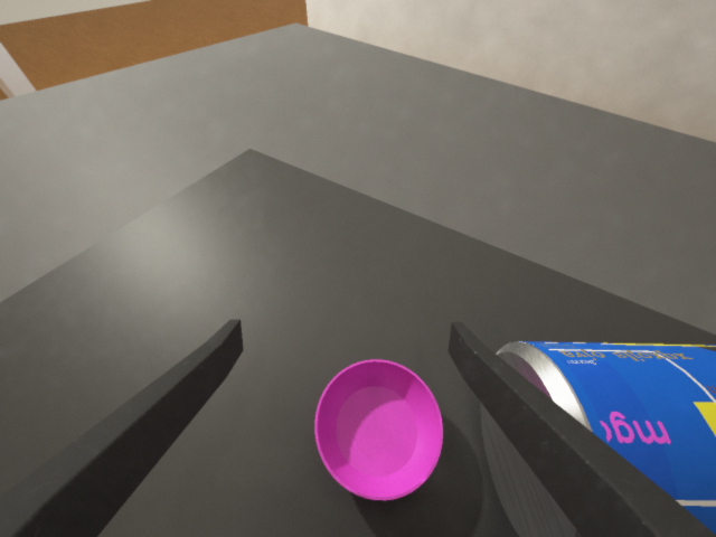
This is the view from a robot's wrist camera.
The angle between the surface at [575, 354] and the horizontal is 38°.
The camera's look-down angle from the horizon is 51°.
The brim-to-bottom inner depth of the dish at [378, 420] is 1.4 cm.
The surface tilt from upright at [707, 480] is 69°.
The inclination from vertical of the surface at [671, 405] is 83°.
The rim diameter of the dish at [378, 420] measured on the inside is 5.5 cm.
